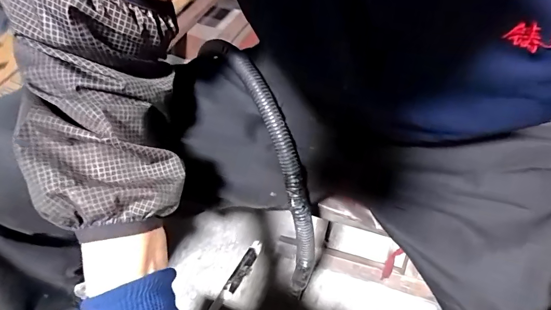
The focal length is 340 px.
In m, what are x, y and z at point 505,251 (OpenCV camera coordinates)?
(0.175, 0.073, 0.260)

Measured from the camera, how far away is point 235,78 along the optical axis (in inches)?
14.49

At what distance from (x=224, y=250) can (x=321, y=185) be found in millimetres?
385

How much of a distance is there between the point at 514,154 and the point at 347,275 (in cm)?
39.8

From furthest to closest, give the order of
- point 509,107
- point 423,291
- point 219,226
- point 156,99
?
point 219,226 > point 423,291 > point 156,99 > point 509,107

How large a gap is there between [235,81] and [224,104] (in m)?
0.03

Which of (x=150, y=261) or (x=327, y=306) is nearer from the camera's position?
(x=150, y=261)

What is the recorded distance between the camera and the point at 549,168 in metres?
0.29

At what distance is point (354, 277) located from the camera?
61.5 cm

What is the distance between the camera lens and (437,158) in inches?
12.82

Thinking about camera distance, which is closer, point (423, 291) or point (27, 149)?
point (27, 149)

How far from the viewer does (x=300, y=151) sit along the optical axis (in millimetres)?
369

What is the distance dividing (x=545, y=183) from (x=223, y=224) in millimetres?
566

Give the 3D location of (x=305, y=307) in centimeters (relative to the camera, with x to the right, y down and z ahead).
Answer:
(5.4, 27.0, 60.5)

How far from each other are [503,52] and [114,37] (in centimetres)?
23.9

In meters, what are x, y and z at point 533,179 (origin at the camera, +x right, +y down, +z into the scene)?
(0.216, 0.021, 0.286)

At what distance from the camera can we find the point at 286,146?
1.147 feet

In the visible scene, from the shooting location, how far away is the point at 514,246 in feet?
0.85

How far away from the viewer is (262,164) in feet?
1.22

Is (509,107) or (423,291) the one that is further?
(423,291)

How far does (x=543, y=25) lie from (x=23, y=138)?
30.1cm

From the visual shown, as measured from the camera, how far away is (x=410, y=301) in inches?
23.33

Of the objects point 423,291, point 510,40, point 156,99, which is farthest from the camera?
point 423,291
